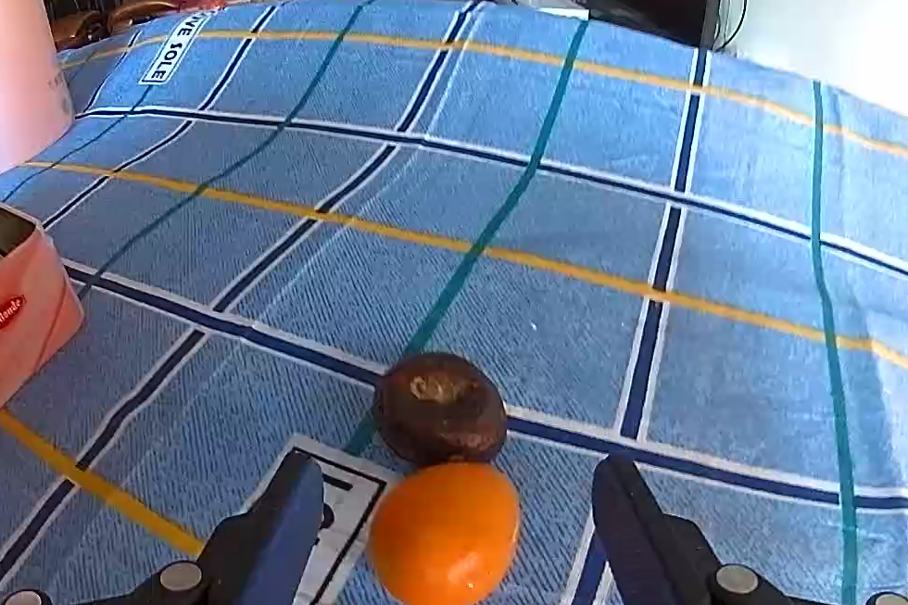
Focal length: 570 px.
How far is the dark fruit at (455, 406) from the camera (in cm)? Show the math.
Real span ≈ 3.6 cm
Endpoints: (373, 413), (502, 403)
Span in pixels = √((502 - 373)² + (413 - 403)²) = 129 px
Depth = focal length × real span / span in pixels = 570 × 3.6 / 129 = 15.9 cm
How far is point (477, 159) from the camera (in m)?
0.294
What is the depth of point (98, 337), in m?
0.198
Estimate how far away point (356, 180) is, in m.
0.285
